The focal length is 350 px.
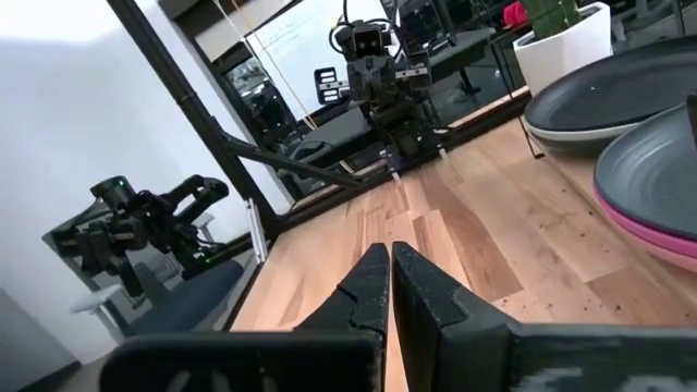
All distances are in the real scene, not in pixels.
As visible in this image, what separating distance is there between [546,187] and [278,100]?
367.4 centimetres

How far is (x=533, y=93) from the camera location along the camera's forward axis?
1.969 ft

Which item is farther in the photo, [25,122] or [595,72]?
[25,122]

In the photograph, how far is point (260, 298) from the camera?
581 millimetres

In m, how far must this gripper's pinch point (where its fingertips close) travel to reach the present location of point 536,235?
0.327

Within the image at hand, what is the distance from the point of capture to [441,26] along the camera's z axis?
138.8 cm

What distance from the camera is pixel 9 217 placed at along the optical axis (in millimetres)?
2586

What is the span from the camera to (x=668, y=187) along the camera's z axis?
0.789 feet

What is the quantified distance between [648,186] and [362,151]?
926 mm

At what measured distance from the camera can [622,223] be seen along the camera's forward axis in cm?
21.6

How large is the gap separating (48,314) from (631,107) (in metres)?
3.925

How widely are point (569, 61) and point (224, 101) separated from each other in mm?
3814

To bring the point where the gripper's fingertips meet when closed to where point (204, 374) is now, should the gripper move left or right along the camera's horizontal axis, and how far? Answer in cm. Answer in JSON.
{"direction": "left", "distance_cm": 2.6}

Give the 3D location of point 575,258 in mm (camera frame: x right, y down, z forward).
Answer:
(204, 57, 323)

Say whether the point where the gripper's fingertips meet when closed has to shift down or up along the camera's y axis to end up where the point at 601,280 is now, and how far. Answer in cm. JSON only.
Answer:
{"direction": "down", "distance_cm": 5.1}

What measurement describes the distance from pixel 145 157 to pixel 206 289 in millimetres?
1758

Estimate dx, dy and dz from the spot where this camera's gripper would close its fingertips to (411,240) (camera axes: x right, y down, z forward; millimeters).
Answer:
(70, 42, 391)

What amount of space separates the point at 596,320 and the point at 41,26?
11.639ft

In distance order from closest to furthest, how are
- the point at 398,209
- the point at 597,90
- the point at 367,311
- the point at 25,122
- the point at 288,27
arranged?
the point at 367,311
the point at 597,90
the point at 398,209
the point at 25,122
the point at 288,27

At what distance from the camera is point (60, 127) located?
8.646 feet

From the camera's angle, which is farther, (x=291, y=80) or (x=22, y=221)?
(x=291, y=80)

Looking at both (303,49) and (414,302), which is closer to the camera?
(414,302)

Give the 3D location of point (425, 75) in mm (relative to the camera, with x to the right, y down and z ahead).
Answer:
(113, -193, 559)

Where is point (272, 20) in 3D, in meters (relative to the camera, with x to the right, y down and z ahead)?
(-0.798, -1.734, 3.439)

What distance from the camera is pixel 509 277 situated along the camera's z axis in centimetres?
34.6

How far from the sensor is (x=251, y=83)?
3.819 meters

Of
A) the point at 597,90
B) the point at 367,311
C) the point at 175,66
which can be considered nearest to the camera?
the point at 367,311
